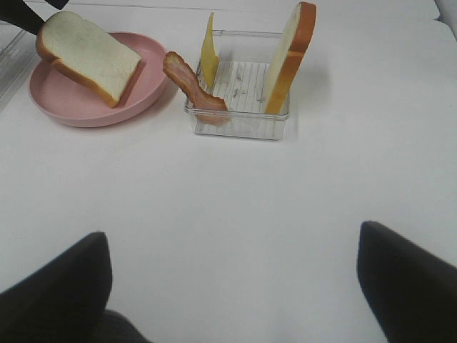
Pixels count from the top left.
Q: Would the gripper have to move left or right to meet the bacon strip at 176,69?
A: For the bacon strip at 176,69, it's left.
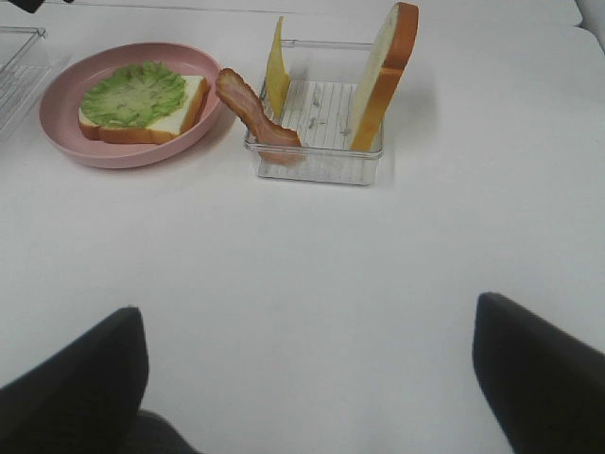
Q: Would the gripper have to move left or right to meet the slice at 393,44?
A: For the slice at 393,44, it's right.
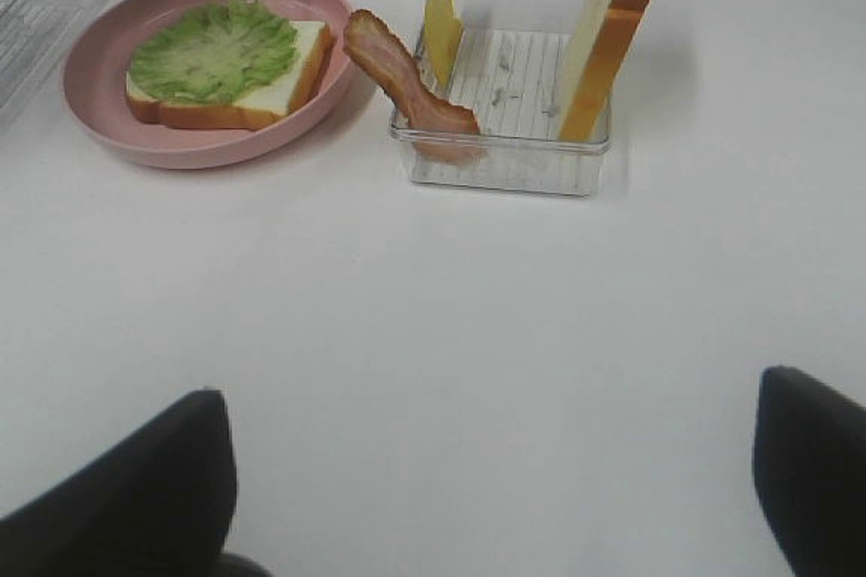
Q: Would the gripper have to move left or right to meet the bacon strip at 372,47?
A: For the bacon strip at 372,47, it's left.
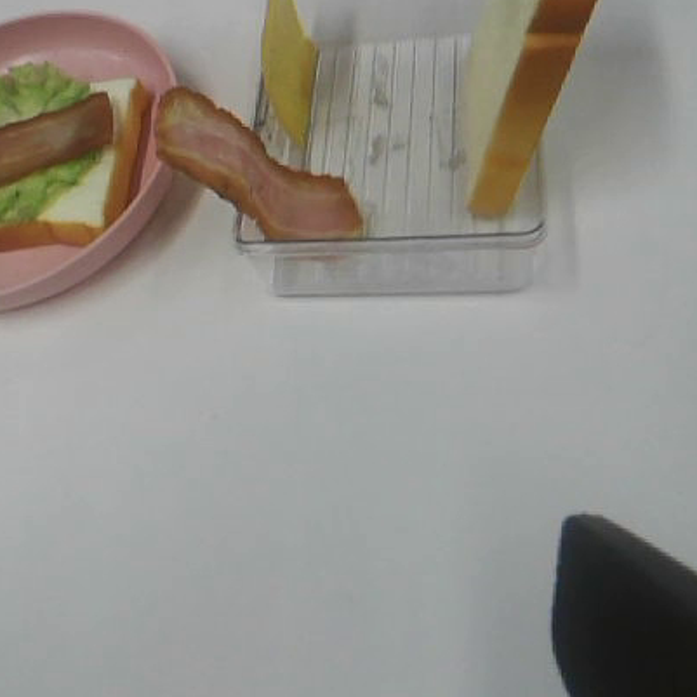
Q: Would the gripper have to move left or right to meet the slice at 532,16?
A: For the slice at 532,16, it's right.
